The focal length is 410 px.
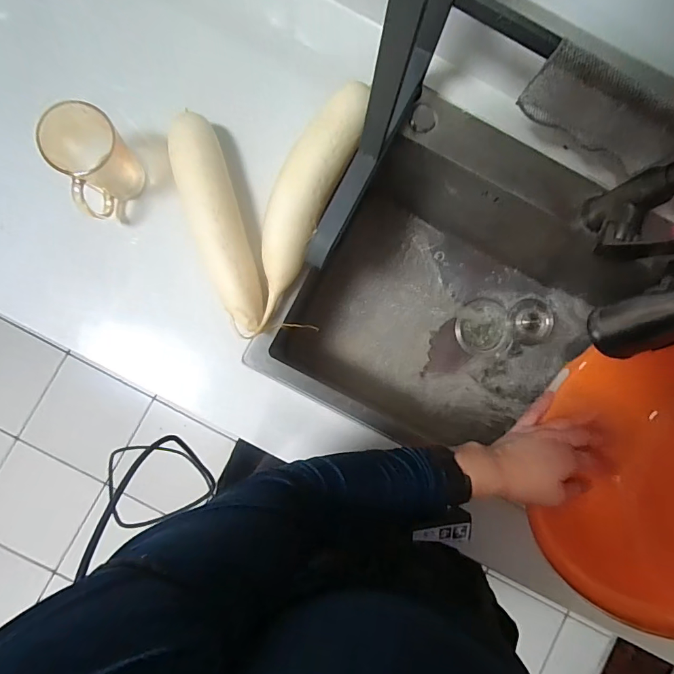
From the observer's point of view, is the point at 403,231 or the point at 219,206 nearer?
the point at 219,206

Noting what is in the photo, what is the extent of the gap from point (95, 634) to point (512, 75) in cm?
68.8

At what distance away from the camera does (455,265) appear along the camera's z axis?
0.765 meters

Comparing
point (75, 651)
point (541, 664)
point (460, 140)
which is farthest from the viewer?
point (541, 664)

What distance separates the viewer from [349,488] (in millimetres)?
349

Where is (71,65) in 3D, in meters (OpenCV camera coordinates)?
(-0.357, -0.364, 0.552)

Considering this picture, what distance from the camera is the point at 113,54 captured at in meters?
0.567

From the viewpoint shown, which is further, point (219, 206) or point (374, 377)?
point (374, 377)

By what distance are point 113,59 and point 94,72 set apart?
0.105ft

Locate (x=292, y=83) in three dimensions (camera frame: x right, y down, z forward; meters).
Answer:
(-0.069, -0.393, 0.638)

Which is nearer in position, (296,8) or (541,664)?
(296,8)

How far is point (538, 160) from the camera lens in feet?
1.886

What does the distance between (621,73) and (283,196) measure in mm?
357

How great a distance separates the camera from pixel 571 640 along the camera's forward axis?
1288 mm

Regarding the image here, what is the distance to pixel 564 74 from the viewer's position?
1.381ft

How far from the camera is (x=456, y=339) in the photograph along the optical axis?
0.776 metres

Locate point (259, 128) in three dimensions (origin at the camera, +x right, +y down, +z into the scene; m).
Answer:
(-0.122, -0.327, 0.646)

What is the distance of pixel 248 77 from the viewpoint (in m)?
0.630

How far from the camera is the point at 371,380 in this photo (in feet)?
2.429

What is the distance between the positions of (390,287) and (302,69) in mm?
371

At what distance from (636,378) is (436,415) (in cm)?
32.7

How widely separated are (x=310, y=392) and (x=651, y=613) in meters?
0.375

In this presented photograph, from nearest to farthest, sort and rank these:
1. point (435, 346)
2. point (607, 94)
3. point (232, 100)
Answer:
point (607, 94), point (232, 100), point (435, 346)
